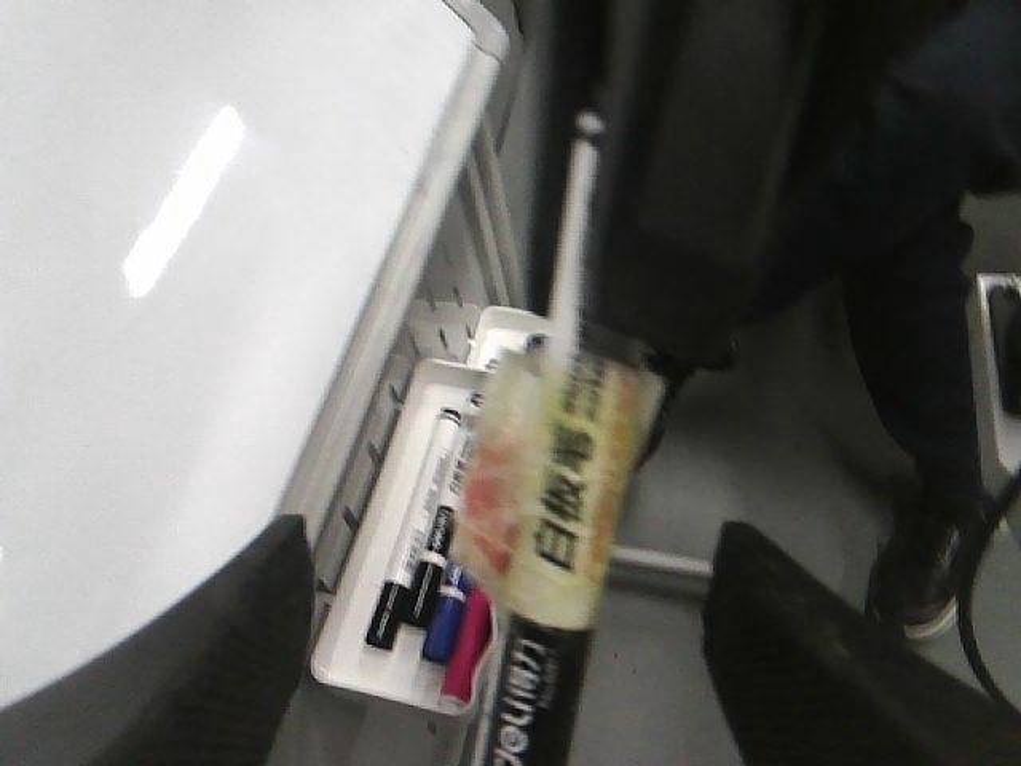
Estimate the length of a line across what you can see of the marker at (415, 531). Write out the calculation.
Real size ~ 14.5 cm
Opposite edges: (379, 647), (453, 410)
Apparent size = sqrt((453 - 379)**2 + (647 - 410)**2) = 248 px
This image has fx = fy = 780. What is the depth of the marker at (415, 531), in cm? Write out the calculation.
Depth = focal length * real size / apparent size = 780 * 14.5 / 248 = 45.6 cm
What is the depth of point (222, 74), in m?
0.302
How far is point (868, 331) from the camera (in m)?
1.141
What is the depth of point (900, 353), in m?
1.113
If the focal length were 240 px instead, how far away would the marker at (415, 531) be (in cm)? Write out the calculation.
Depth = focal length * real size / apparent size = 240 * 14.5 / 248 = 14.0 cm
